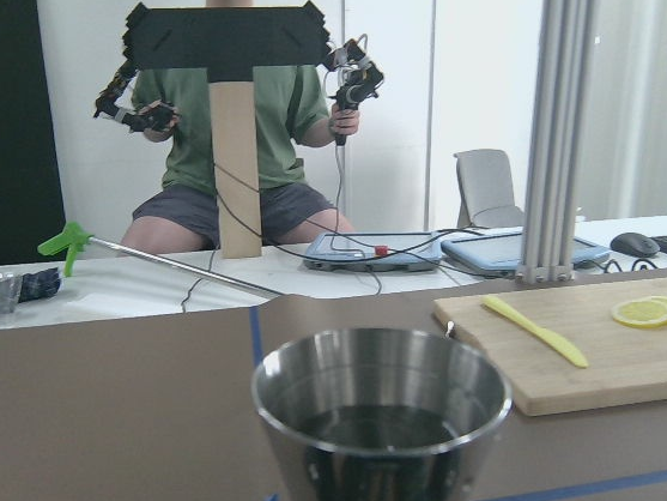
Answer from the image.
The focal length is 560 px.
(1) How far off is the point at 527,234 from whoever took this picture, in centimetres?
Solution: ~73.1 centimetres.
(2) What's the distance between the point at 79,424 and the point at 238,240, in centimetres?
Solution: ~84.4 centimetres.
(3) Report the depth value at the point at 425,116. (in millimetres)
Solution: ~2689 millimetres.
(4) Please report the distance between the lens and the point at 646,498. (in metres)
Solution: ~0.359 metres.
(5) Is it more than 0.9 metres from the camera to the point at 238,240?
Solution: Yes.
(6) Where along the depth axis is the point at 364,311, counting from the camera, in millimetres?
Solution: ~685 millimetres.
